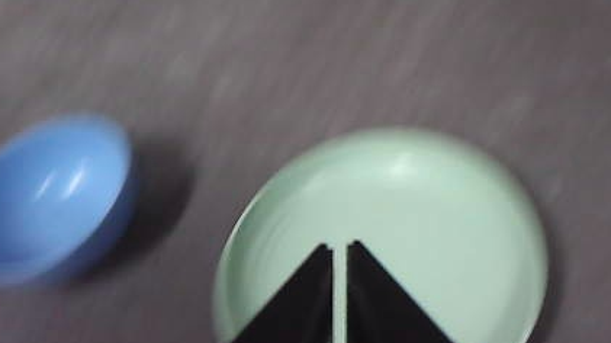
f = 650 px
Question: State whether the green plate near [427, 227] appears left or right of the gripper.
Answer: right

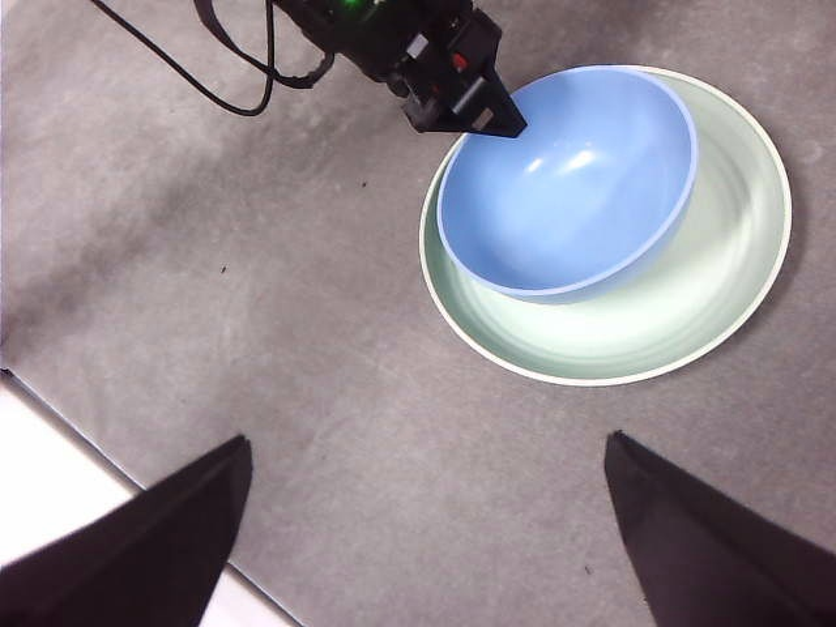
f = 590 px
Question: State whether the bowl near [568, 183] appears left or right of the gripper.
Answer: right

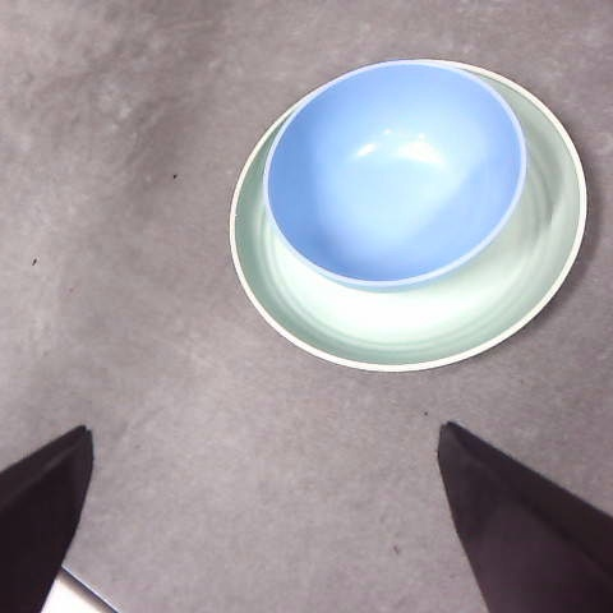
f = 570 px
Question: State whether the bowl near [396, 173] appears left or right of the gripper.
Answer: right

